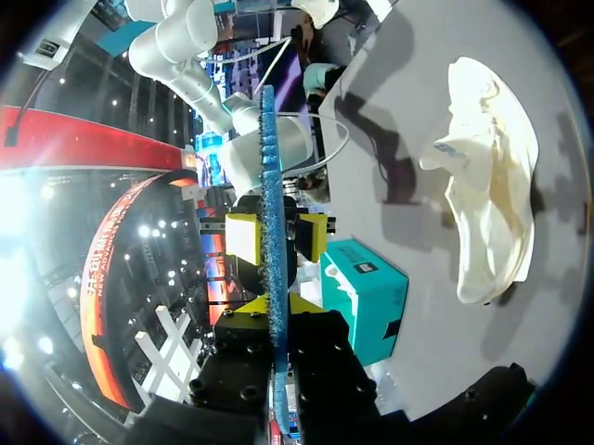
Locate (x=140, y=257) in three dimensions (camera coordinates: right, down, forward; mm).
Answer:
(-3846, 900, 3892)

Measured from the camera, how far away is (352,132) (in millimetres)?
587

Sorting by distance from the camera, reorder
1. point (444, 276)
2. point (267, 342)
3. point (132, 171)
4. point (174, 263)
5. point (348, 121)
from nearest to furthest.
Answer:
1. point (267, 342)
2. point (444, 276)
3. point (348, 121)
4. point (132, 171)
5. point (174, 263)

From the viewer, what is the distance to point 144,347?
8.814ft

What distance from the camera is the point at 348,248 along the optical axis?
2.083ft

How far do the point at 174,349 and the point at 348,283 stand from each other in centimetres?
572.5

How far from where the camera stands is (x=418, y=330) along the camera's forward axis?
337mm

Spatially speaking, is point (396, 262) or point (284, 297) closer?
point (284, 297)

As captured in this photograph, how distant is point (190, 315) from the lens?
541.5 centimetres

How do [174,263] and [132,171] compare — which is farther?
[174,263]

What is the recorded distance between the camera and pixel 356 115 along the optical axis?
520 millimetres

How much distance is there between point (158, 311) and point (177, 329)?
2.764ft

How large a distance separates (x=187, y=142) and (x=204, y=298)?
575.8 cm

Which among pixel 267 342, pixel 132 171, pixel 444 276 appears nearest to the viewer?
pixel 267 342

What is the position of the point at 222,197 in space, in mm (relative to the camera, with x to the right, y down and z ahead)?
(-2312, -846, 6309)

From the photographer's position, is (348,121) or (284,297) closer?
(284,297)

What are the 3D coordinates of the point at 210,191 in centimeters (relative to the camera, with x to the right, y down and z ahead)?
(-275.2, -104.6, 625.8)

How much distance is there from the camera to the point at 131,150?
10.463 feet

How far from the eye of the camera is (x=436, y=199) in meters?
0.283

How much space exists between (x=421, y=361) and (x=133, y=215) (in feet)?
17.930

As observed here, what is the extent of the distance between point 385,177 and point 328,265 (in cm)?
41.1

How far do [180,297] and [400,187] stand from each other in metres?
6.548

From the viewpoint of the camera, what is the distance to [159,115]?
4.305 meters
